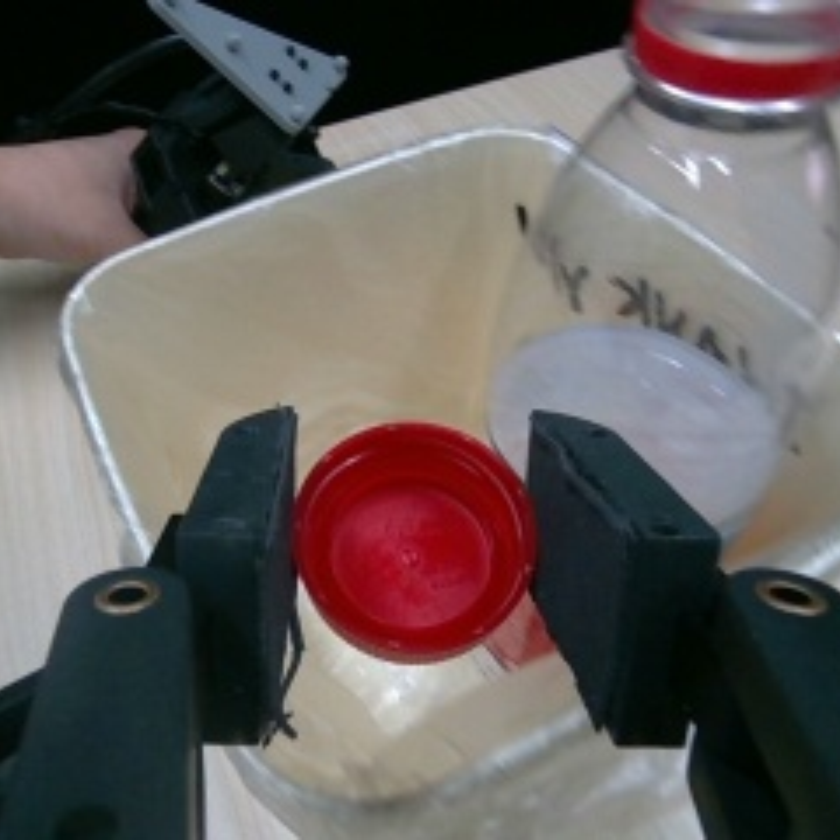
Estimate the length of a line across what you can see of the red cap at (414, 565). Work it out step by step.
True size ≈ 2.9 cm
Edges: (414, 425), (414, 663)
Size in the image = 663 - 425 = 238 px
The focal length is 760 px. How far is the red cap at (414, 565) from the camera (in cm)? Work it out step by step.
Distance from the camera = focal length * true size / size in the image = 760 * 2.9 / 238 = 9.3 cm
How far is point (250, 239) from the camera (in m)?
0.221
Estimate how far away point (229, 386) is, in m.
0.244
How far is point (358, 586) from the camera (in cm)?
9.3
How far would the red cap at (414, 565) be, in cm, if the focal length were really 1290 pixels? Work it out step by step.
Distance from the camera = focal length * true size / size in the image = 1290 * 2.9 / 238 = 15.7 cm
